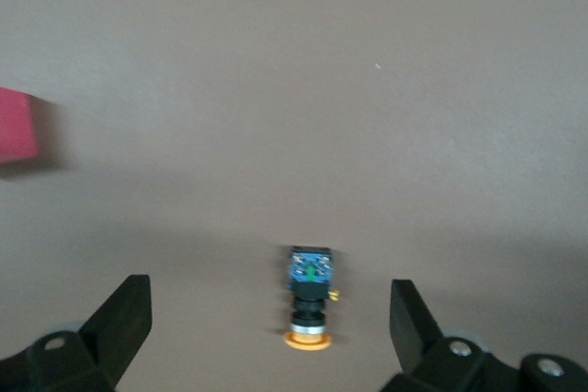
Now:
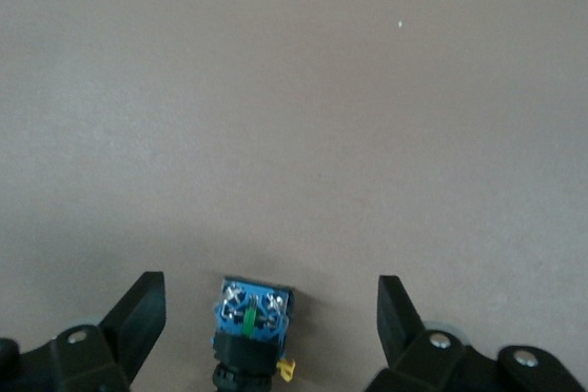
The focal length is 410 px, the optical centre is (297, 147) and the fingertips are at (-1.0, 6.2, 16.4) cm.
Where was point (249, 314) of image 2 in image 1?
[309, 269]
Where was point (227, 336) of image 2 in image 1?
[298, 282]
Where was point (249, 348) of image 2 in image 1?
[312, 287]
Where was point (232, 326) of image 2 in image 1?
[300, 277]
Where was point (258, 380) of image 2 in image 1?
[317, 303]
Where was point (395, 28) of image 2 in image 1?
[375, 70]
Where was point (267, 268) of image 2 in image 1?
[317, 239]
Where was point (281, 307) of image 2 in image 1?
[328, 262]
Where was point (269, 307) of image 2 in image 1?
[320, 263]
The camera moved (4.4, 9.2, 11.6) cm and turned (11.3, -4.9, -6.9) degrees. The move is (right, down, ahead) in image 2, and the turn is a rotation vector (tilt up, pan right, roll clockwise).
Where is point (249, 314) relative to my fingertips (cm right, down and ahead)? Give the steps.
In image 1: (309, 269)
Lens distortion: small
Corrected for the turn = (309, 269) rotated by (-11.3, 4.9, 6.9) degrees = (326, 367)
Parallax in x = 326 − 249 = 77 px
Pixels from centre = 326 − 297 = 29 px
Depth = (focal length × move right − pixels from centre × move ahead) ÷ parallax = (410 × 4.4 − 29 × 11.6) ÷ 77 = (1804 − 336.4) ÷ 77 = 1467.6 ÷ 77 = 19.1 cm
Right of the camera = (x − centre x) × depth ÷ focal length = (249 − 297) × 19.1 ÷ 410 = -2.2 cm
Down from the camera = (y − centre y) × depth ÷ focal length = (314 − 147) × 19.1 ÷ 410 = 7.8 cm
Offset = (right, down, depth) − fingertips = (-2.2, 7.8, 19.1) − (-1.0, 6.2, 16.4) = (-1.2, 1.6, 2.7) cm
Between the fingers? no
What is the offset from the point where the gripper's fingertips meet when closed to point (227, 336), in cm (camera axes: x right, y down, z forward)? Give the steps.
In image 1: (298, 282)
Lens distortion: small
Corrected for the turn = (298, 282) rotated by (-11.3, 4.9, 6.9) degrees = (312, 381)
Parallax in x = 312 − 227 = 85 px
Pixels from centre = 312 − 297 = 15 px
Depth = (focal length × move right − pixels from centre × move ahead) ÷ parallax = (410 × 4.4 − 15 × 11.6) ÷ 85 = (1804 − 174) ÷ 85 = 1630 ÷ 85 = 19.2 cm
Right of the camera = (x − centre x) × depth ÷ focal length = (227 − 297) × 19.2 ÷ 410 = -3.3 cm
Down from the camera = (y − centre y) × depth ÷ focal length = (336 − 147) × 19.2 ÷ 410 = 8.9 cm
Offset = (right, down, depth) − fingertips = (-3.3, 8.9, 19.2) − (-1.0, 6.2, 16.4) = (-2.3, 2.7, 2.8) cm
Between the fingers? no
